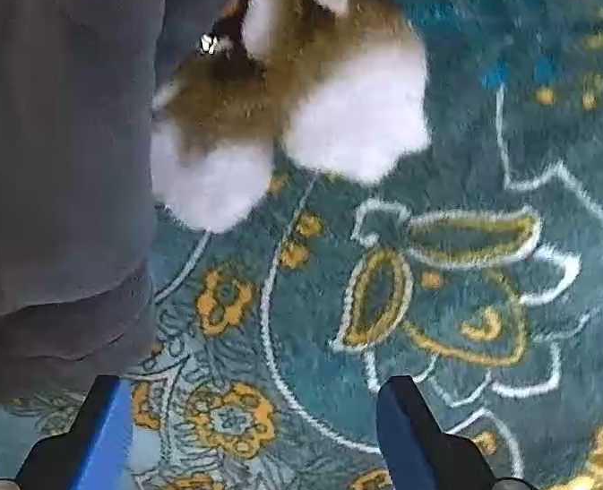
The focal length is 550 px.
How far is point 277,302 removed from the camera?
187 mm

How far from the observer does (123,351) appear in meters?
0.183

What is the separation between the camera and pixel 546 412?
0.539 ft

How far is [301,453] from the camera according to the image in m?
0.198

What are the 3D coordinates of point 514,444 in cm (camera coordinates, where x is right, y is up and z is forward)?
(7.4, -6.8, 17.1)

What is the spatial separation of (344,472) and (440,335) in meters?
0.066

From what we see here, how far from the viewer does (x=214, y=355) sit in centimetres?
19.7

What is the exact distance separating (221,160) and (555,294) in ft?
0.378

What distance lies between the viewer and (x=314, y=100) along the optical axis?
166 mm

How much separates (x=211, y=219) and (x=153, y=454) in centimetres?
10.4

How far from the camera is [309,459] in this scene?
19.8 centimetres

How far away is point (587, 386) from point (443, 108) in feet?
0.326

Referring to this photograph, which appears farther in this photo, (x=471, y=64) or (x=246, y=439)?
(x=246, y=439)

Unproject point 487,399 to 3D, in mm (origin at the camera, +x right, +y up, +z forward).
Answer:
(63, -51, 171)

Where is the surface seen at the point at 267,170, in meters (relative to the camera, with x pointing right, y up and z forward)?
(-0.011, 0.024, 0.176)

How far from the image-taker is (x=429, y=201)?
167 mm

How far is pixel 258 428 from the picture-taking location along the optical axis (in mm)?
200

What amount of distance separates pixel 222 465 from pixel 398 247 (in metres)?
0.112

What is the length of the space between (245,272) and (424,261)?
0.060m
